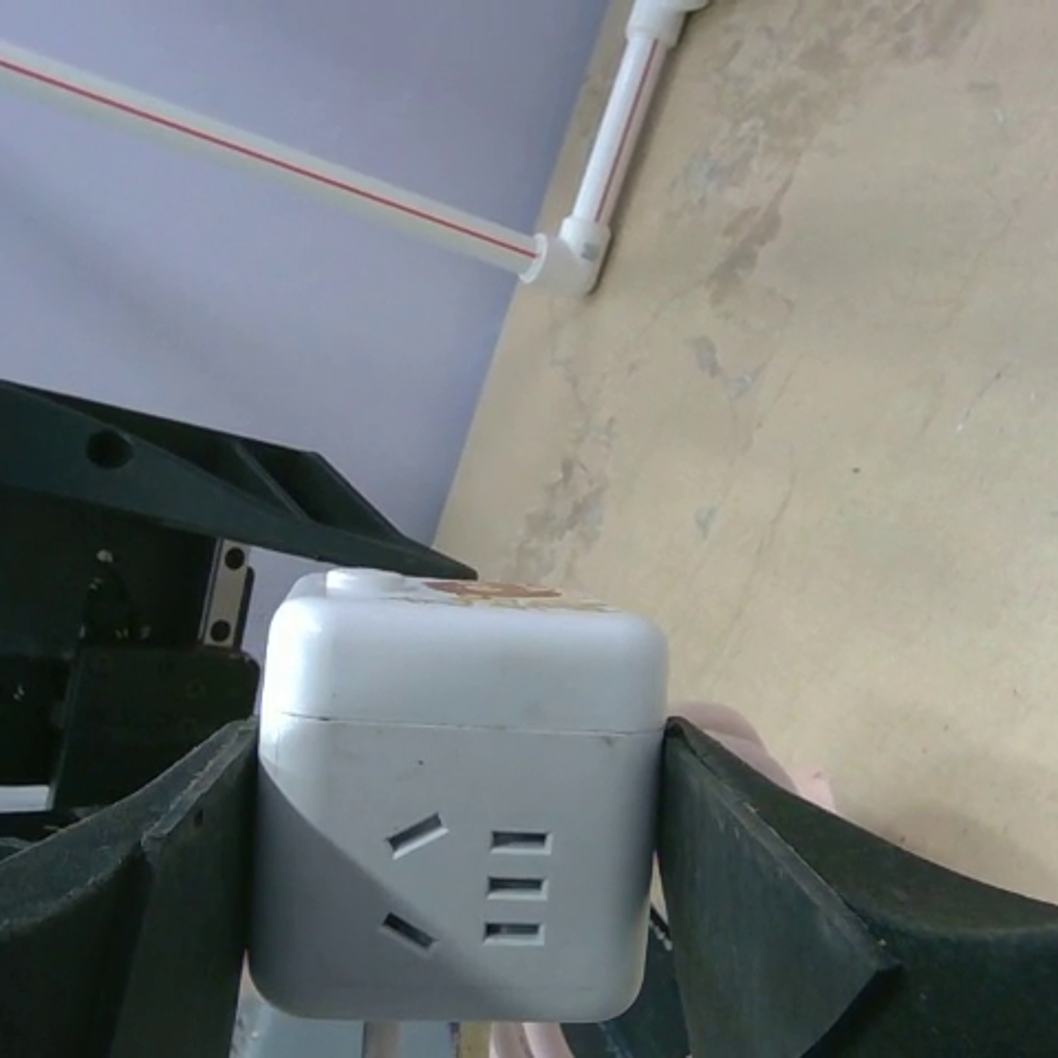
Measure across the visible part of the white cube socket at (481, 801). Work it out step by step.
Actual span ≈ 4.8 cm
Edge pixels: (258, 789), (652, 811)
Span in the image = sqrt((652 - 258)^2 + (811 - 789)^2) = 395 px
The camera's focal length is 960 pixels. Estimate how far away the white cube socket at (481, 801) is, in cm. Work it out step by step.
Depth = focal length * actual span / span in the image = 960 * 4.8 / 395 = 11.7 cm
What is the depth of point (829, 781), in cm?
38.3
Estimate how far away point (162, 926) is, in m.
0.08
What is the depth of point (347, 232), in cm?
73.4
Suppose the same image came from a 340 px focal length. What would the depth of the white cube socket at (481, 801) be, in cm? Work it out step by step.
Depth = focal length * actual span / span in the image = 340 * 4.8 / 395 = 4.1 cm
